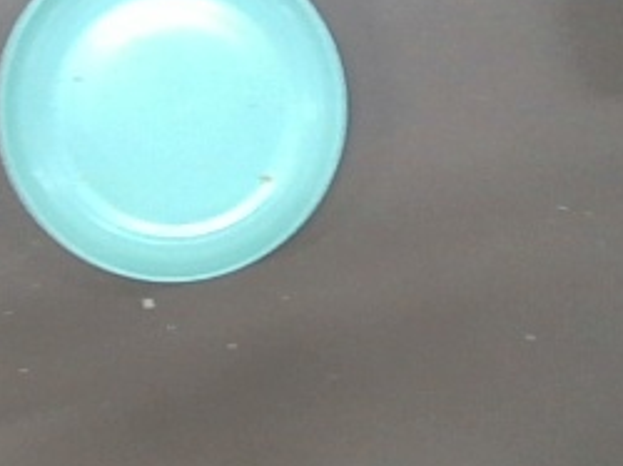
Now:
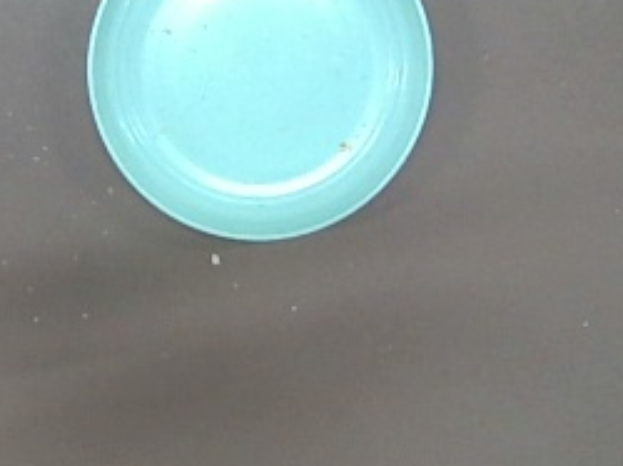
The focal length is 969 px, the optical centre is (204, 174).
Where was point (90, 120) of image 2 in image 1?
[7, 175]
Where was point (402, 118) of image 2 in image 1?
[321, 145]
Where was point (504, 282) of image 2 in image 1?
[443, 301]
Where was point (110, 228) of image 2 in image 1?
[40, 279]
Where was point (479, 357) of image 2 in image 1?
[425, 379]
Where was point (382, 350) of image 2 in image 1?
[326, 379]
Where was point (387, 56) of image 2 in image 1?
[299, 84]
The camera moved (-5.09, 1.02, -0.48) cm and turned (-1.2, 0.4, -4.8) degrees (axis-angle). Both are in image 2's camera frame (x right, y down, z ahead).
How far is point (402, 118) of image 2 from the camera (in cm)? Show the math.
In image 1: (321, 145)
Lens distortion: small
With the camera's turn undone = (321, 145) rotated by (1.2, -0.4, 4.8) degrees = (317, 134)
Shift in x = 317 − 402 = -85 px
Pixels from centre = 317 − 204 = 113 px
Depth = (focal length × move right − pixels from centre × move ahead) / shift = (969 × (-5.09) − 113 × (-0.48)) / (-85) = (-4932.21 − (-54.24)) / (-85) = -4877.97 / (-85) = 57.4 cm
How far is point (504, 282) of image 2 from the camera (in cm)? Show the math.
In image 1: (443, 301)
Lens distortion: small
With the camera's turn undone = (443, 301) rotated by (1.2, -0.4, 4.8) degrees = (425, 299)
Shift in x = 425 − 504 = -79 px
Pixels from centre = 425 − 204 = 221 px
Depth = (focal length × move right − pixels from centre × move ahead) / shift = (969 × (-5.09) − 221 × (-0.48)) / (-79) = (-4932.21 − (-106.08)) / (-79) = -4826.13 / (-79) = 61.1 cm
